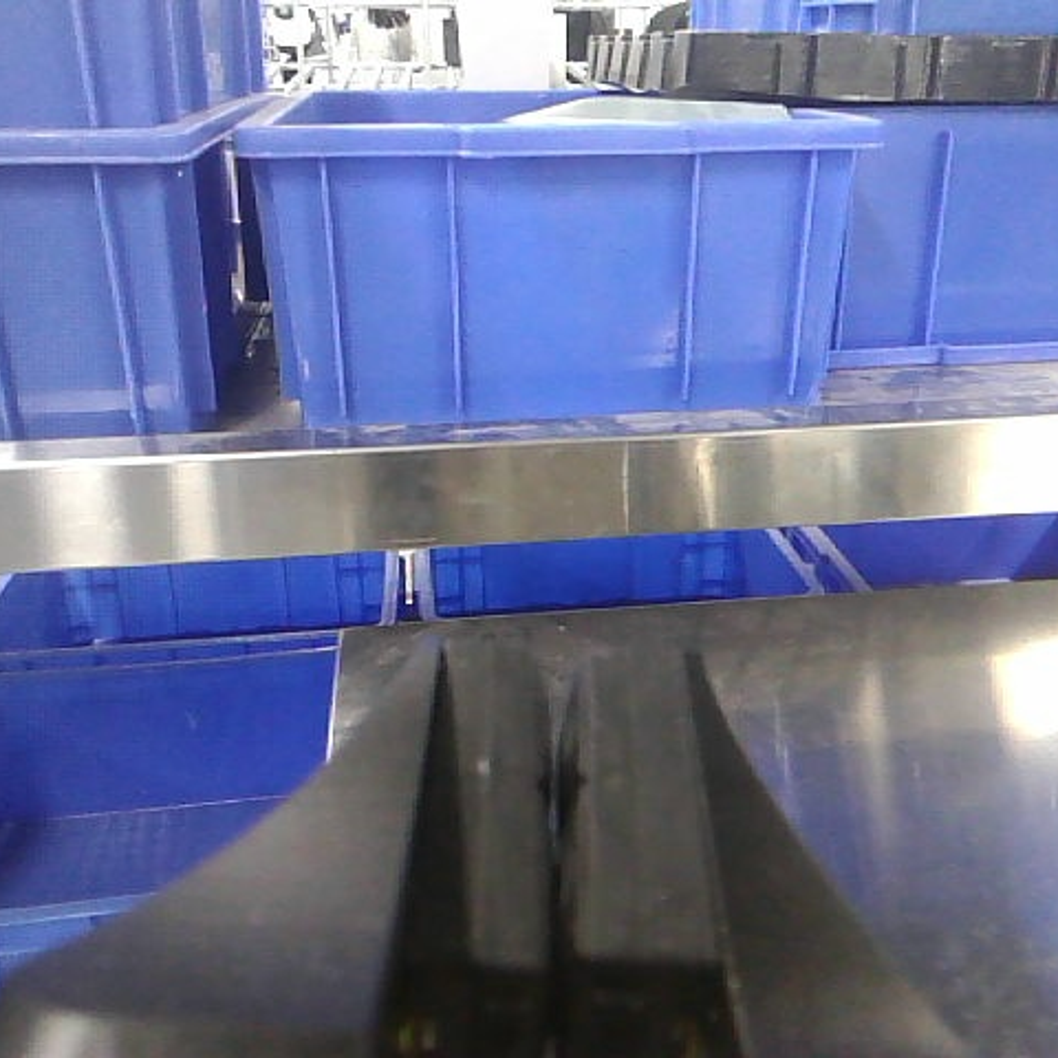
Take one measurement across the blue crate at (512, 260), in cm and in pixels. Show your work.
Real size ≈ 32.6 cm
Endpoints: (267, 260), (838, 260)
Size in the image = 838 - 267 = 571 px
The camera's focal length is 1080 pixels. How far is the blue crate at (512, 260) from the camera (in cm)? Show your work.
Depth = focal length * real size / size in the image = 1080 * 32.6 / 571 = 61.7 cm
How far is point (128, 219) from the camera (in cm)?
56.6
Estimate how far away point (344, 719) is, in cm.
52.0
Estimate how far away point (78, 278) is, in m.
0.575
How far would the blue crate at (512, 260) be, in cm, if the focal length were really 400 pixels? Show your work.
Depth = focal length * real size / size in the image = 400 * 32.6 / 571 = 22.8 cm
